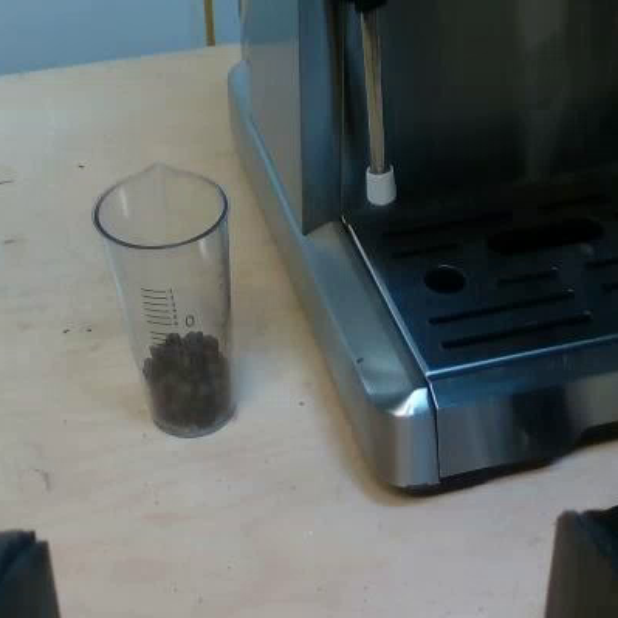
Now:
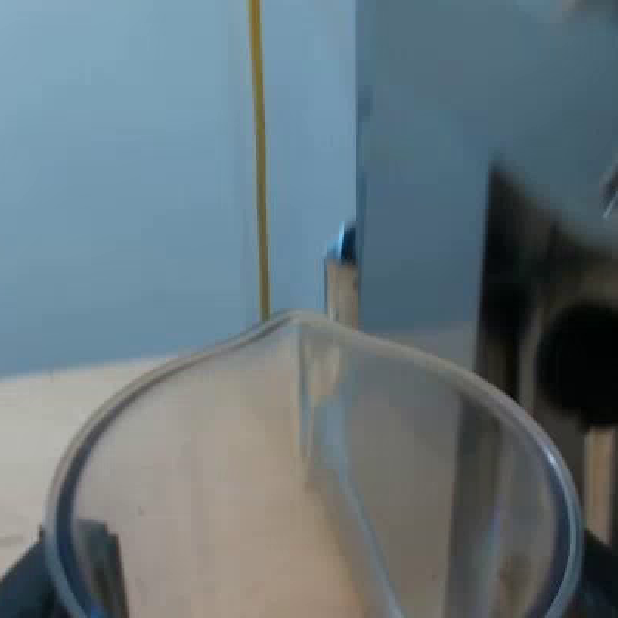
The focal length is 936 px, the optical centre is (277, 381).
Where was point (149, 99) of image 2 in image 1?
out of view
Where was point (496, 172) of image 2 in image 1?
out of view
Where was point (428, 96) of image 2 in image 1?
out of view
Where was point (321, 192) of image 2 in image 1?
out of view
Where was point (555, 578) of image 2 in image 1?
on the gripper
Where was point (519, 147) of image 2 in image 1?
out of view
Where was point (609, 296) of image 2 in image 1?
out of view
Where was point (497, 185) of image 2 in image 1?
out of view
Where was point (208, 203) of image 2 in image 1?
out of view
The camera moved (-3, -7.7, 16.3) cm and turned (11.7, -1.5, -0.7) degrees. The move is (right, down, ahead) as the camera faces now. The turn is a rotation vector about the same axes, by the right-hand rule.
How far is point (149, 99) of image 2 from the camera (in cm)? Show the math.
In image 1: out of view, so can't triangulate
Estimated depth: about 96.6 cm
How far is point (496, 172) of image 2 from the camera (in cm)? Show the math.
In image 1: out of view, so can't triangulate
Estimated depth: about 21.3 cm
